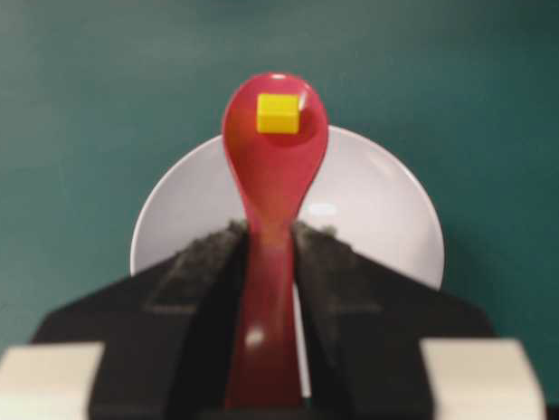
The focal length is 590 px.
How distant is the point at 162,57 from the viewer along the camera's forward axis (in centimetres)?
46.8

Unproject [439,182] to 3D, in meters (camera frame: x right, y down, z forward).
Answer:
(0.106, -0.018, 0.390)

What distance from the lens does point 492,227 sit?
368 mm

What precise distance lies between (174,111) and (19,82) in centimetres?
13.0

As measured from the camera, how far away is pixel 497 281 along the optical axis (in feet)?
1.138

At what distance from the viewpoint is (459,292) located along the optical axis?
0.343m

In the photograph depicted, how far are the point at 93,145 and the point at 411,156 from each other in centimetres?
22.3

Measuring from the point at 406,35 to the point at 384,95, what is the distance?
6.9 cm

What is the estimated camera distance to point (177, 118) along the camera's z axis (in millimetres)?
431

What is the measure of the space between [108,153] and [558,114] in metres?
0.320

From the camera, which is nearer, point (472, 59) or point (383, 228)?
point (383, 228)

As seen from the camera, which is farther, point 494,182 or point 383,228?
point 494,182

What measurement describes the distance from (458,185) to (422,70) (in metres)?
0.109

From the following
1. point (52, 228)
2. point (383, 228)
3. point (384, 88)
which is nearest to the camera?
point (383, 228)

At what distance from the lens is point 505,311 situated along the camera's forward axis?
1.100 ft

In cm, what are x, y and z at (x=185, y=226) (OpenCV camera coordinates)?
(-5.3, 0.9, 33.2)

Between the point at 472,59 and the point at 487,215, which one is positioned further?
the point at 472,59

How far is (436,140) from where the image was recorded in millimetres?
409

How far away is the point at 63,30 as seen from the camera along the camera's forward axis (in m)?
0.492

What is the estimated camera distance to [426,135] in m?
0.412

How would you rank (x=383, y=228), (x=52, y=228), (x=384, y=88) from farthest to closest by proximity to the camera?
(x=384, y=88)
(x=52, y=228)
(x=383, y=228)

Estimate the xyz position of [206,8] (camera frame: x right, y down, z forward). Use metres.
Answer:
(-0.062, -0.171, 0.501)

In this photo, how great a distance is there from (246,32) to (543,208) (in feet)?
0.868
